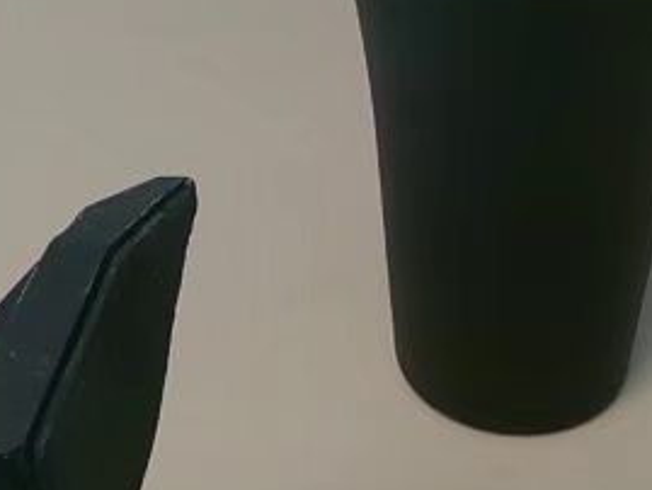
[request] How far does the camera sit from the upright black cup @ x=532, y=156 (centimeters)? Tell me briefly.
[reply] I'd say 19 centimetres.
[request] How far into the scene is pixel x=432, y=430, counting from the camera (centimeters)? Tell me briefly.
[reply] Roughly 24 centimetres.
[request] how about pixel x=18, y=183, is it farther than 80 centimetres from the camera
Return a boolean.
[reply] false
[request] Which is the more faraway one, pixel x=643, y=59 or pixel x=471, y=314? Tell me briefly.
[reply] Pixel x=471, y=314, it's more distant.
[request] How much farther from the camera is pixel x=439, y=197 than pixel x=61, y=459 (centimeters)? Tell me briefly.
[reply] Just about 12 centimetres.
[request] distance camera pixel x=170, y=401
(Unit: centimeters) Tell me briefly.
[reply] Looks like 25 centimetres.
